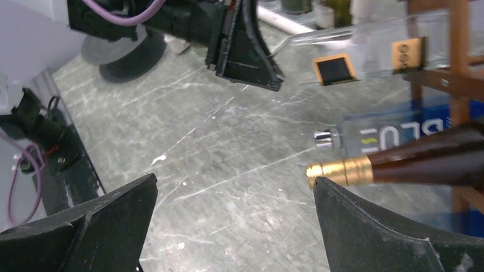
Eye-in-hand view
Which sideways direction, right or left, would not bring the gripper nearer to the gold cap located at (350, 171) as the camera sees it?
(A) right
(B) left
(B)
From the camera's viewpoint, should the brown bottle located at (454, 158) be moved left or right to close the sideways gap to the gold cap located at (350, 171)?
(A) left
(B) right
(A)
To drag the brown bottle located at (454, 158) away from the centre of the photo, which way should it be pulled, left or right?
(A) left
(B) right
(B)
